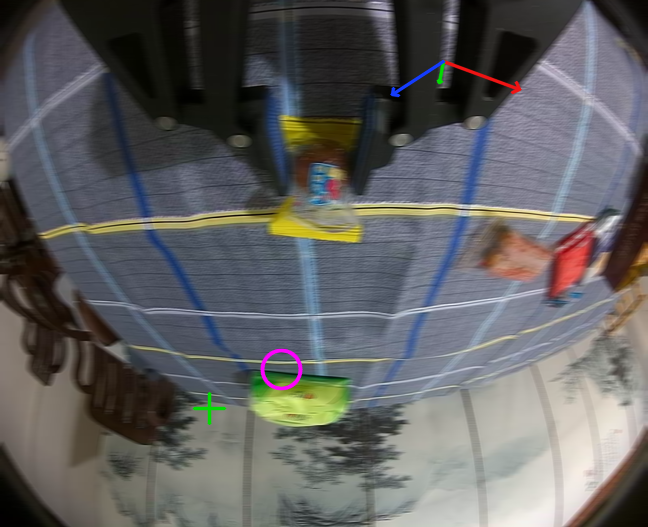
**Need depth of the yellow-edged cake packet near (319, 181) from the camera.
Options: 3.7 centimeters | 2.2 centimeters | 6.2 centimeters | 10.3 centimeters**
10.3 centimeters

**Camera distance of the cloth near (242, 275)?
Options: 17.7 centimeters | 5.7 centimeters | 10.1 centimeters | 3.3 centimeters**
17.7 centimeters

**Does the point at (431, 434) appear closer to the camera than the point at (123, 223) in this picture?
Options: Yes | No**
No

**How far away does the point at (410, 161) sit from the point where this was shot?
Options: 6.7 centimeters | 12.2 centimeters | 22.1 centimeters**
12.2 centimeters

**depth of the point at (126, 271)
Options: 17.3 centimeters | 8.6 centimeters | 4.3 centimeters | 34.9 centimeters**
17.3 centimeters

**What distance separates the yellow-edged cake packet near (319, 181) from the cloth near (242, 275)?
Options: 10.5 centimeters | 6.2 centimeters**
10.5 centimeters

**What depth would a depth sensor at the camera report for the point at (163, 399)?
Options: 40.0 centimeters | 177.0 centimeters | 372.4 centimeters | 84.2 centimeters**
84.2 centimeters

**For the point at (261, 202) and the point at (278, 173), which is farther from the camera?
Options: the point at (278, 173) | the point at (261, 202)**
the point at (261, 202)

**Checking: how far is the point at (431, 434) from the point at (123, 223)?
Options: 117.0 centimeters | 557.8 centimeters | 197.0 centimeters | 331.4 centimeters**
117.0 centimeters

